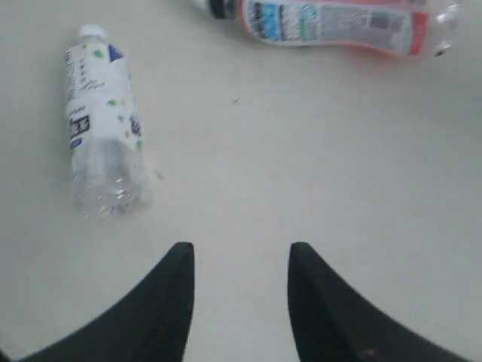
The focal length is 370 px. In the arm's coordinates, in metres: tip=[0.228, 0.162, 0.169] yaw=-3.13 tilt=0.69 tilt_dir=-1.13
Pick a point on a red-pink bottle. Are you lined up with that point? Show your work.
Red-pink bottle: at (339, 23)
Where the gripper would land if it went straight down: (311, 266)
Offset right in the image ≈ 0.034 m
Offset up in the image ≈ 0.192 m
Image right, in the arm's axes = (cos(yaw), sin(yaw)) = (cos(-3.13), sin(-3.13)) = (-1.000, -0.012)
Image up, in the arm's axes = (-sin(yaw), cos(yaw)) = (0.012, -1.000)
Move = offset right · image right + offset up · image up = 0.034 · (-1.000, -0.012) + 0.192 · (0.012, -1.000) = (-0.032, -0.192) m
New position = tip + move = (0.228, 0.162) + (-0.032, -0.192) = (0.196, -0.030) m
Length of the move = √((-0.032)² + (-0.192)²) = 0.195 m
Lined up (within 0.02 m)? 0.195 ≥ 0.02, so no
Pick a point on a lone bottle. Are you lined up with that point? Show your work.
Lone bottle: at (102, 121)
Where the gripper would land if it went straight down: (311, 266)
Offset right in the image ≈ -0.171 m
Offset up in the image ≈ 0.121 m
Image right, in the arm's axes = (cos(yaw), sin(yaw)) = (cos(-3.13), sin(-3.13)) = (-1.000, -0.012)
Image up, in the arm's axes = (-sin(yaw), cos(yaw)) = (0.012, -1.000)
Move = offset right · image right + offset up · image up = -0.171 · (-1.000, -0.012) + 0.121 · (0.012, -1.000) = (0.172, -0.119) m
New position = tip + move = (0.228, 0.162) + (0.172, -0.119) = (0.400, 0.043) m
Length of the move = √(0.172² + (-0.119)²) = 0.209 m
Lined up (within 0.02 m)? 0.209 ≥ 0.02, so no
